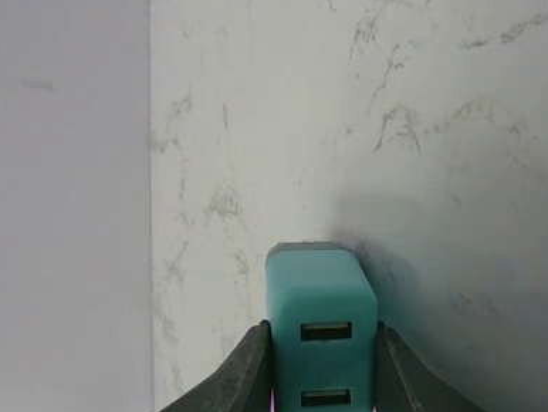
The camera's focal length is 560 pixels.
Query: Give the depth of pixel (429, 161) relative to the camera. Answer in a sentence.
Result: I'd estimate 13.4 centimeters.
Query: In terms of distance to the camera, which is greater: pixel (31, 70) or the teal plug at (321, 290)? Answer in a sentence.
Result: Pixel (31, 70) is further away.
Query: How far off is pixel (195, 282) from whoever took this picture? Answer in a sentence.
Result: It's roughly 37.7 centimeters from the lens.
